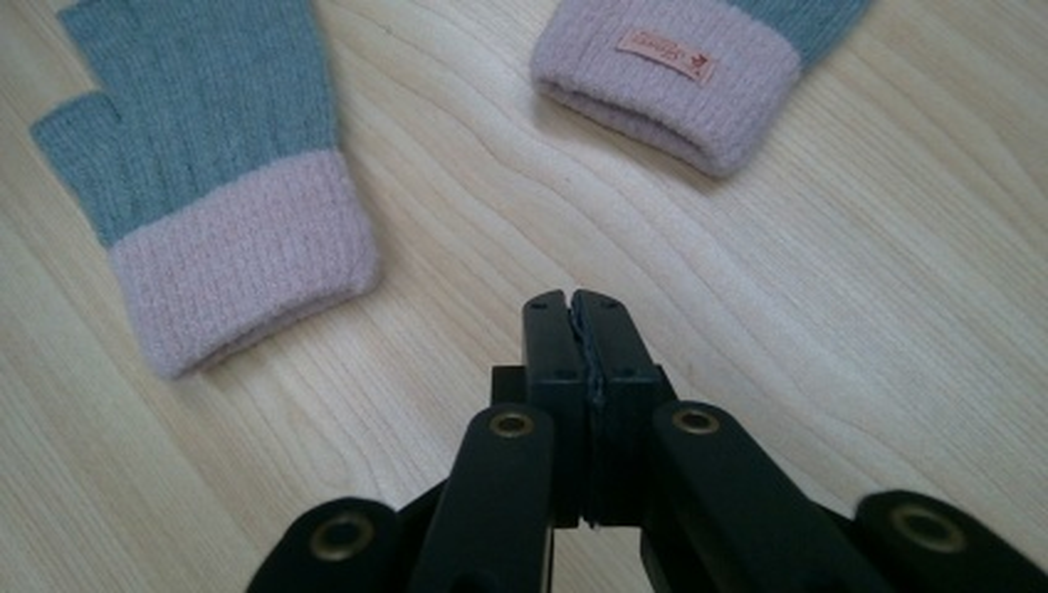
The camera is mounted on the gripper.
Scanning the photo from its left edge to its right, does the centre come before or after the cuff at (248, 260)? after
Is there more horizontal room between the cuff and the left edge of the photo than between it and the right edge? no
